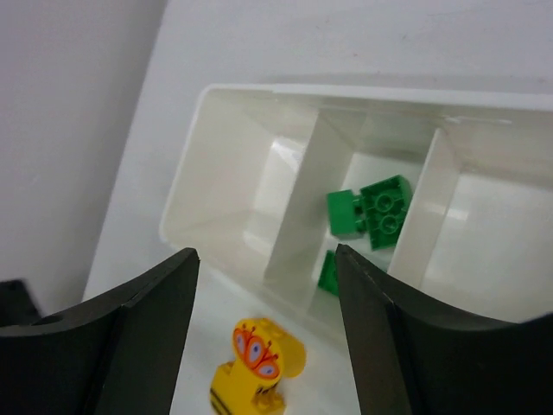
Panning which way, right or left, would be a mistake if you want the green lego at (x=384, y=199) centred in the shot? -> left
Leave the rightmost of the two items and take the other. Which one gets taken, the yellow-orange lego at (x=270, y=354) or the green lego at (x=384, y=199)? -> the yellow-orange lego
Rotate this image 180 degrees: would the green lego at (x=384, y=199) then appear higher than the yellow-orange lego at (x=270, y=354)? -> no
